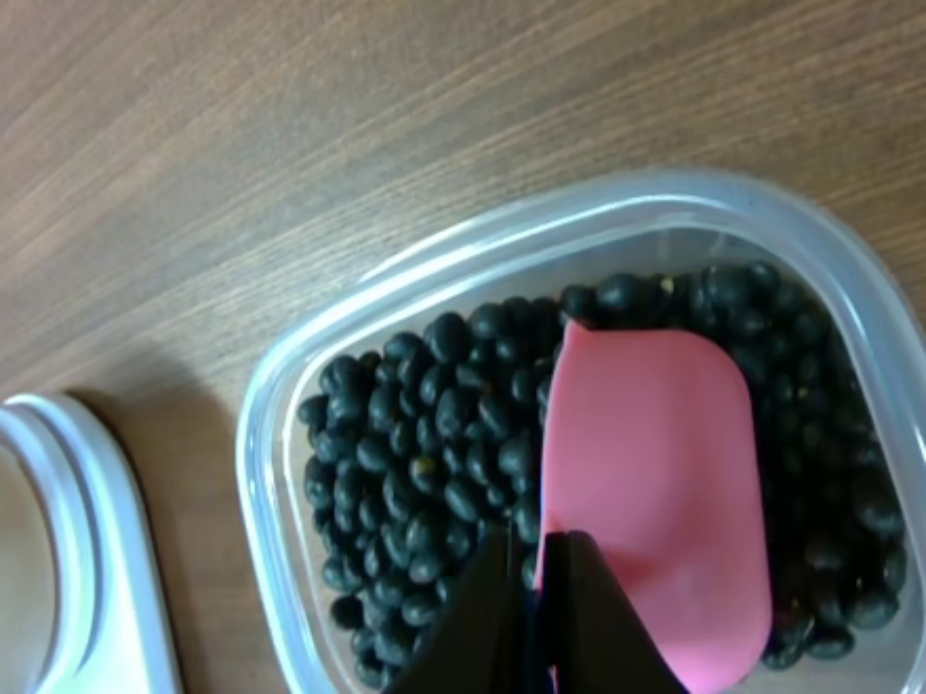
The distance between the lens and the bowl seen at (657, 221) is 5 inches.
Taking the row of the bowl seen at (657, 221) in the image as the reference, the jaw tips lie below it.
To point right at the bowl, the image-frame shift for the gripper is up.
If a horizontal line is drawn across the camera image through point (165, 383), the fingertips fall below it.
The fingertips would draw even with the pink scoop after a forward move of 1 inch.
